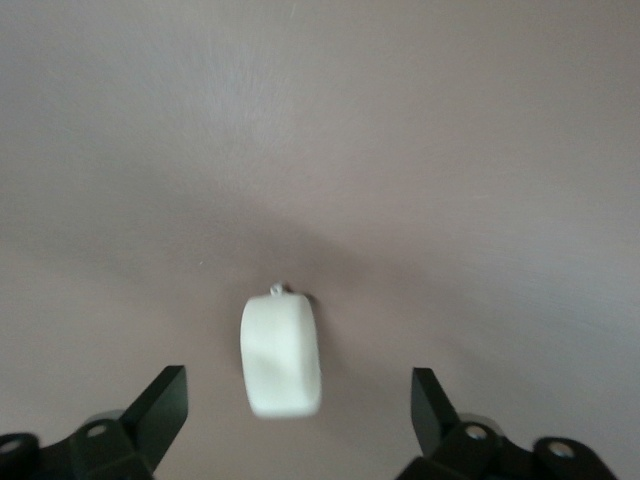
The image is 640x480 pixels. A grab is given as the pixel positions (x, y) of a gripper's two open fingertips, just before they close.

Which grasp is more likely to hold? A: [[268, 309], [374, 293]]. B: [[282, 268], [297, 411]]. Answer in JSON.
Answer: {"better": "B", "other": "finger_hits_object"}

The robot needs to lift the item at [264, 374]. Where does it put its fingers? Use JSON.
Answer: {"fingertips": [[236, 347], [338, 337]]}

